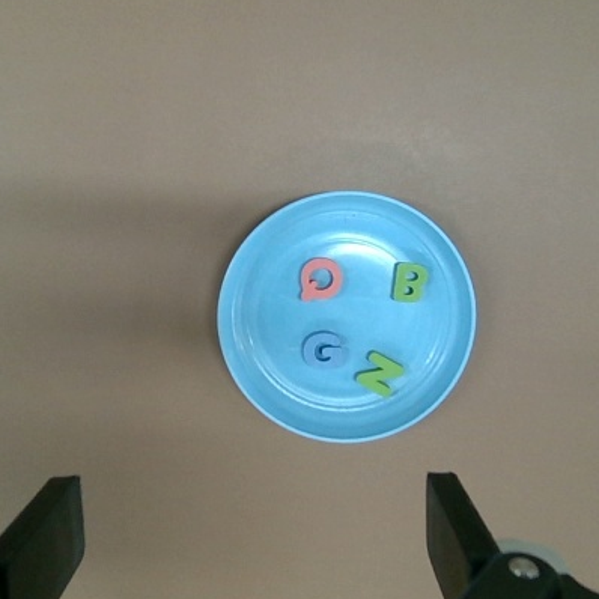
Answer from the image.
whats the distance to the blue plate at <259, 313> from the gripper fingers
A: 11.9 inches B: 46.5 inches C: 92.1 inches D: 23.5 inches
A

